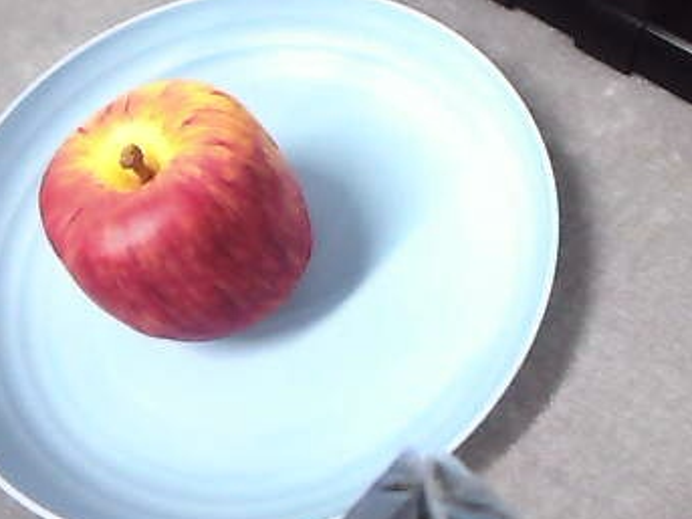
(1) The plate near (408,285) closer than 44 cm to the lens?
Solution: Yes
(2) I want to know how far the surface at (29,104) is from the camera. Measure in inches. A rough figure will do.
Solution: 13 in
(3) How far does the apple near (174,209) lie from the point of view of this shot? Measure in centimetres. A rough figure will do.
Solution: 24 cm
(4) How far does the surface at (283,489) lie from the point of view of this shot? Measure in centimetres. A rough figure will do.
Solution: 27 cm
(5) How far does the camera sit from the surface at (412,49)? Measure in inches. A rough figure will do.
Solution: 13 in
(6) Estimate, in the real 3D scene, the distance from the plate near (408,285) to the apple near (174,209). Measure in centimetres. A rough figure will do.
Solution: 9 cm
